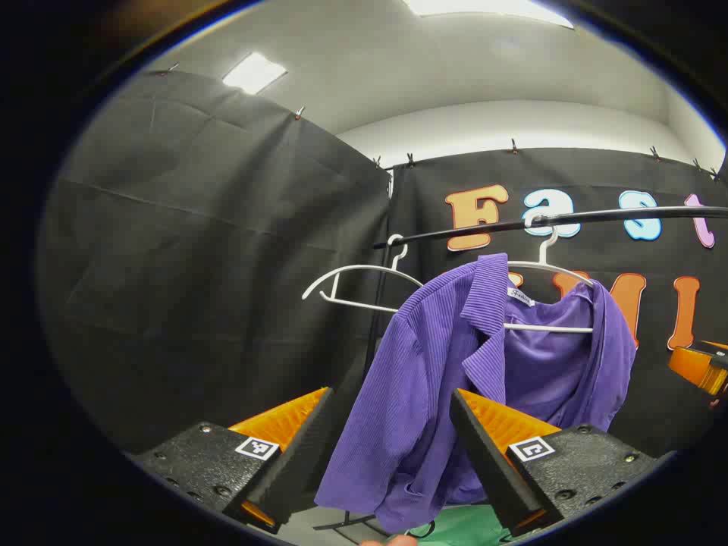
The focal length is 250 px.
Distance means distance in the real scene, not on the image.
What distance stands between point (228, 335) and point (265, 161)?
656 mm

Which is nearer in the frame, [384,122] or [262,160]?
[262,160]

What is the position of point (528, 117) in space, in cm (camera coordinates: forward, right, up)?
(142.0, 146.8, 170.1)

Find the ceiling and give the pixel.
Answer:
[398, 68]

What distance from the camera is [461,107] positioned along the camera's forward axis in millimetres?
1842

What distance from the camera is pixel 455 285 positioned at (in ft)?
0.91

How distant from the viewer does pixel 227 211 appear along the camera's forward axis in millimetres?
627

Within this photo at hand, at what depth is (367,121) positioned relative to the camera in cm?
230.0

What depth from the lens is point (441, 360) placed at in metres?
0.26

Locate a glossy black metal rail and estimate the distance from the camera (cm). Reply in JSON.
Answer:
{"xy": [595, 217], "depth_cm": 21.3}

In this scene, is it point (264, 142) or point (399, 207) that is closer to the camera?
point (264, 142)

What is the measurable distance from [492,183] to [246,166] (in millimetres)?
972

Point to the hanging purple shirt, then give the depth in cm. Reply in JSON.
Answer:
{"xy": [444, 365], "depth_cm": 26.0}

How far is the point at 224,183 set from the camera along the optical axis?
613 mm

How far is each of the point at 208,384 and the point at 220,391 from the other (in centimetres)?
4.3

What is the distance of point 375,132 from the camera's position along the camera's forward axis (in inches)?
92.69

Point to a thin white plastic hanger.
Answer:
(557, 327)

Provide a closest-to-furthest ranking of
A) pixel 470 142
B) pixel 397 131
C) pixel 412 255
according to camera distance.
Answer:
pixel 412 255, pixel 470 142, pixel 397 131

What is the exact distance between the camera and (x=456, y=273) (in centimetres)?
29.5

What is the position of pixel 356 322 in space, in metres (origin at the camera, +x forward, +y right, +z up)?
(0.966, -0.032, -0.228)

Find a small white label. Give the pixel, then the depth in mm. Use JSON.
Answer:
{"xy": [519, 296], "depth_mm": 302}

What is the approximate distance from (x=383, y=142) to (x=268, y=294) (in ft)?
7.59
